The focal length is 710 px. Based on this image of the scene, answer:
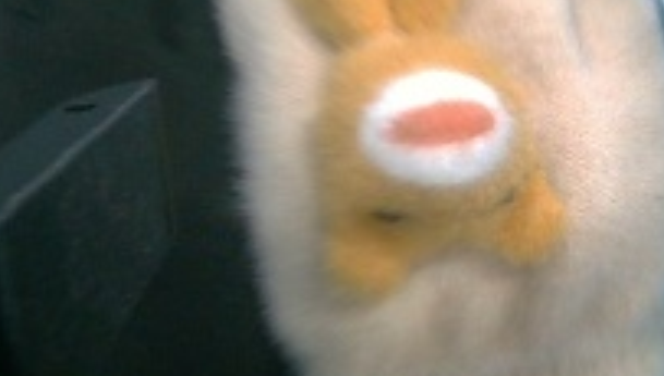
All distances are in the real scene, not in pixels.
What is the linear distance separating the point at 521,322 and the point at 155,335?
8.2cm

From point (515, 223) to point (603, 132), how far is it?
0.03 metres

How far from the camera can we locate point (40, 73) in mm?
167

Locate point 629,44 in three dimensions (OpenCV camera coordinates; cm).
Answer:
(5.8, -2.8, 13.1)

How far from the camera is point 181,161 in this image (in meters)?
0.17

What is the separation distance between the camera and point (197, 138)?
0.17 m

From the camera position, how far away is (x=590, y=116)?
0.411 feet

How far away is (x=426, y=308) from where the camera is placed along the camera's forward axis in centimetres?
12.6

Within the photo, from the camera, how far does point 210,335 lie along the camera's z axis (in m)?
0.17

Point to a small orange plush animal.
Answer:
(426,119)

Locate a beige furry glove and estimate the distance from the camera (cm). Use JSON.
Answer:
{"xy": [482, 371], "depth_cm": 12.7}

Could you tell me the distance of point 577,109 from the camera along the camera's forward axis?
12.5cm

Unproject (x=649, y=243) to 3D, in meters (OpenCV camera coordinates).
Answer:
(0.058, 0.010, 0.125)

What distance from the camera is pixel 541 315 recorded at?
0.408 ft
